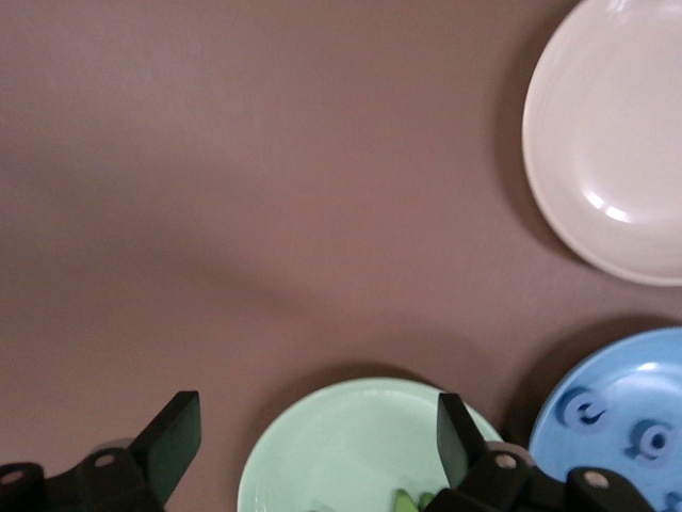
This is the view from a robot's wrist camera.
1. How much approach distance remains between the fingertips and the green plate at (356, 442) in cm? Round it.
13 cm
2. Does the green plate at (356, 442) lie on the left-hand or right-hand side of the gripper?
right
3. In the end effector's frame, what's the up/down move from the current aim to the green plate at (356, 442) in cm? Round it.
down by 8 cm
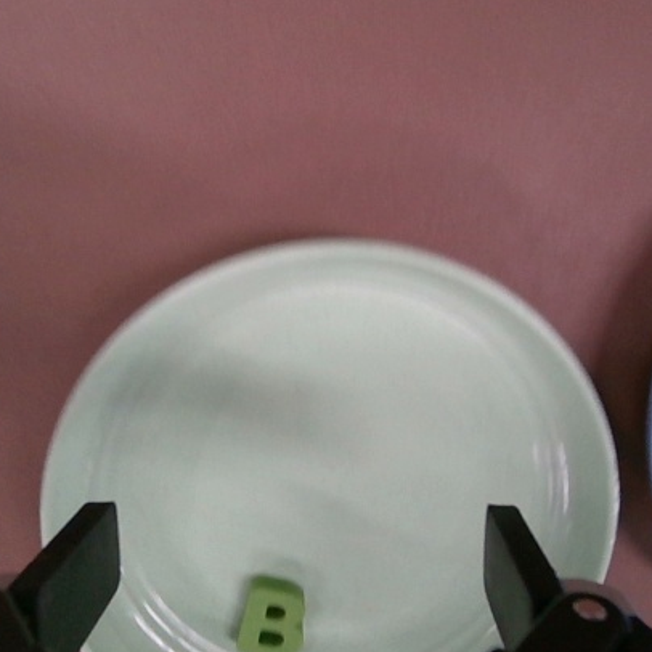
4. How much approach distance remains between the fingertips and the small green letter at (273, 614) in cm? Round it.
7 cm
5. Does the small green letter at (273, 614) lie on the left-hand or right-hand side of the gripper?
left
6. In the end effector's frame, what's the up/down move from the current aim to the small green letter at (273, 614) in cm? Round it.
down by 6 cm
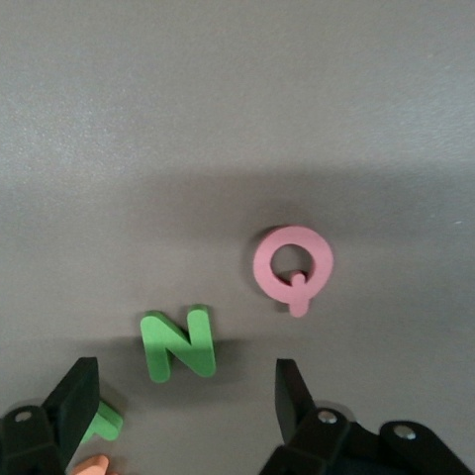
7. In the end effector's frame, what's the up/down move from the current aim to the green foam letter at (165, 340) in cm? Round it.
up by 2 cm
